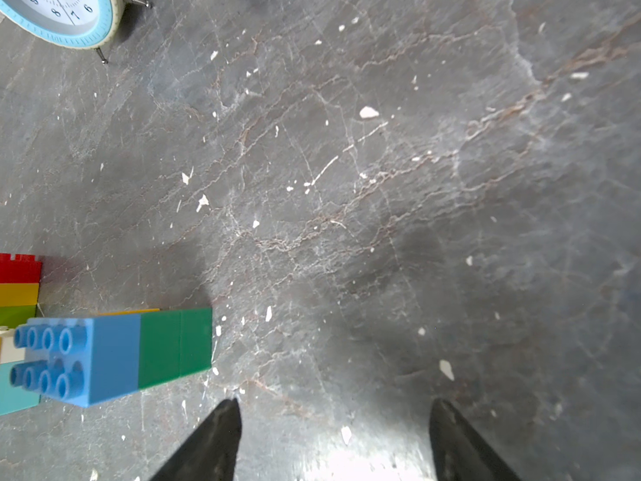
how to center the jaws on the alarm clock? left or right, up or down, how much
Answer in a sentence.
I'd say 197 mm to the left and 134 mm up.
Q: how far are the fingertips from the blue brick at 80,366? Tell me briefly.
approx 105 mm
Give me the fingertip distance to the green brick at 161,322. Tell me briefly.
Roughly 98 mm.
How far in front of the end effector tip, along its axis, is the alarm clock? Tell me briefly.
Estimated 197 mm.
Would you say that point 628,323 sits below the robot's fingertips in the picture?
No.
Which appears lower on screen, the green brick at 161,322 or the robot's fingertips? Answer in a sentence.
The robot's fingertips are lower in the picture.
